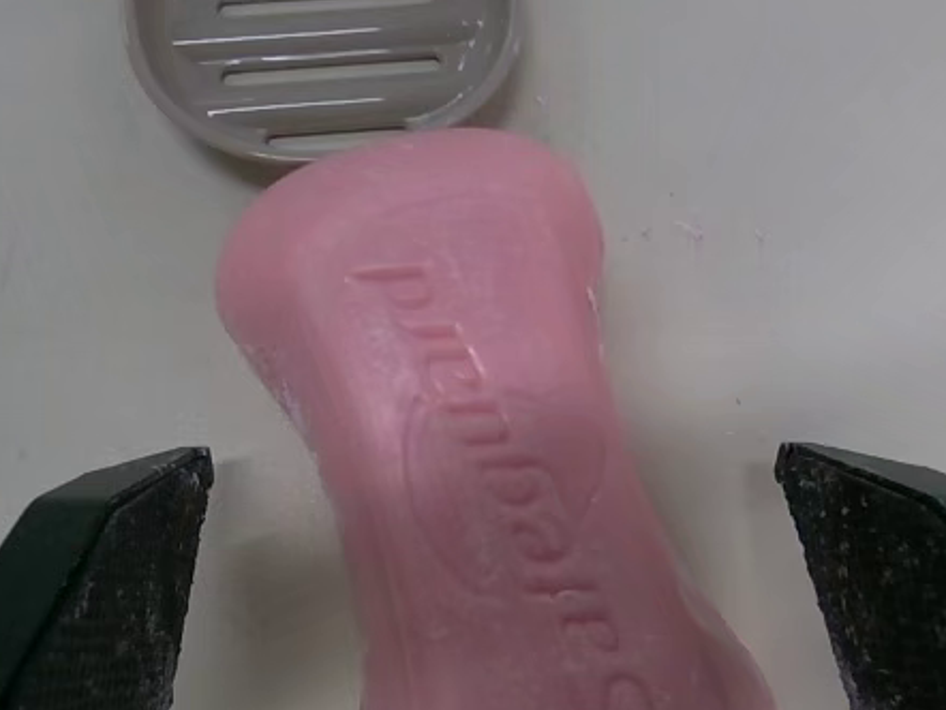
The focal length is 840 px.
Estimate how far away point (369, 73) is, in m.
0.133
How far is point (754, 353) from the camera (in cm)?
12.8
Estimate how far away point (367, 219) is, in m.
0.099
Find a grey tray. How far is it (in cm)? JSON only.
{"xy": [300, 28], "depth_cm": 13.5}
